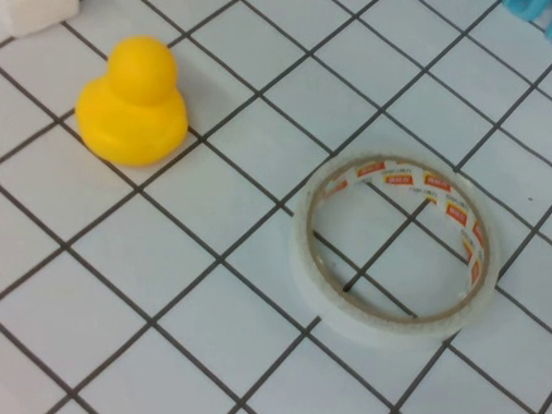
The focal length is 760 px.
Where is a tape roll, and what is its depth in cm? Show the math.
Location: (425, 177)
Opposite edges: (291, 250), (499, 250)
Apparent size = 499 - 291 = 208 px
Real size ≈ 9.4 cm
Depth = focal length * real size / apparent size = 760 * 9.4 / 208 = 34.3 cm
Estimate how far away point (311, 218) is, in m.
0.329
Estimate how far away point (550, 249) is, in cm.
36.8
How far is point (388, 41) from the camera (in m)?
0.410
